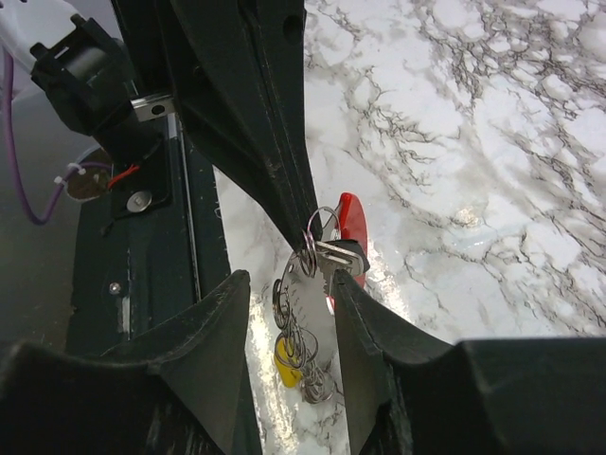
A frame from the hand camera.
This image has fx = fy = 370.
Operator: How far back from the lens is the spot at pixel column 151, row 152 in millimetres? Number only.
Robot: 442
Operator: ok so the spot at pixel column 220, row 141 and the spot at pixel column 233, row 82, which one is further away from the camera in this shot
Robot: spot at pixel column 220, row 141
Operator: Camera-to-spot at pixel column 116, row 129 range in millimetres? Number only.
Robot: 399
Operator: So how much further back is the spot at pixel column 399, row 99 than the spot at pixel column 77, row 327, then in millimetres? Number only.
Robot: 74
